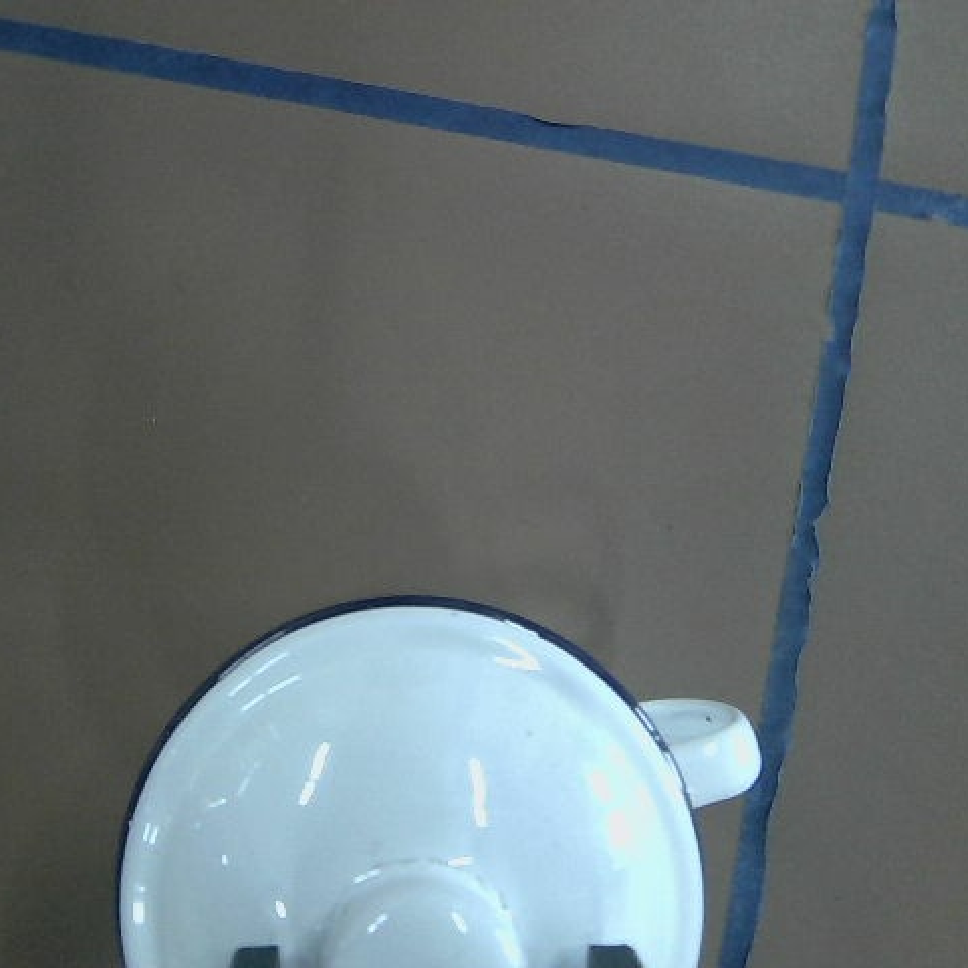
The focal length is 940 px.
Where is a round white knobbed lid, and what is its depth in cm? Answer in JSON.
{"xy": [410, 797], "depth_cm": 16.9}
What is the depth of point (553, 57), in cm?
28.6
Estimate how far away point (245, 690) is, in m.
0.18
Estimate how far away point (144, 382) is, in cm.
28.1
